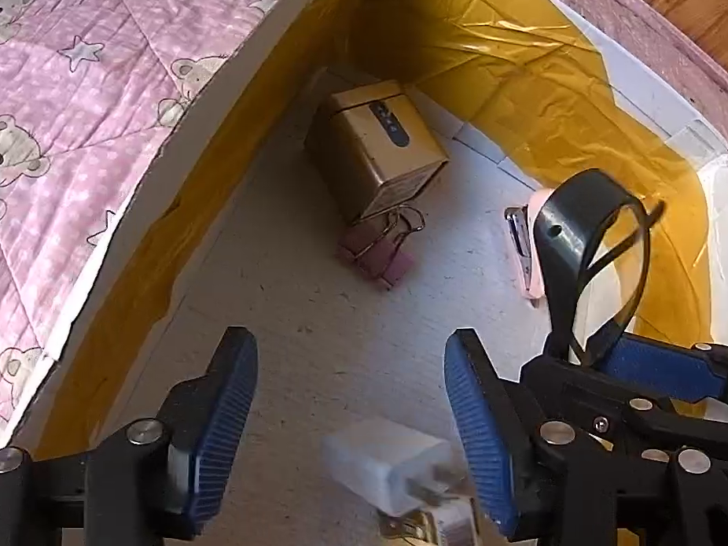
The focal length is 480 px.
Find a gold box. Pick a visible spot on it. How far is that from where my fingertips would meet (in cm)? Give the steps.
Where the fingertips would meet: at (348, 340), depth ~ 13.1 cm
Gold box: at (369, 140), depth ~ 21.7 cm
Ahead = object depth - fingertip depth = 21.7 - 13.1 = 8.6 cm
Right of the fingertips ~ 0.9 cm
Down from the fingertips ~ -6.8 cm
Total distance = sqrt(ahead**2 + right**2 + down**2) = sqrt(8.6**2 + 0.9**2 + (-6.8)**2) = 11.0 cm
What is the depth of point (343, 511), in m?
0.186
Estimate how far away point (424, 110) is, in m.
0.282
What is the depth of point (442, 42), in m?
0.238
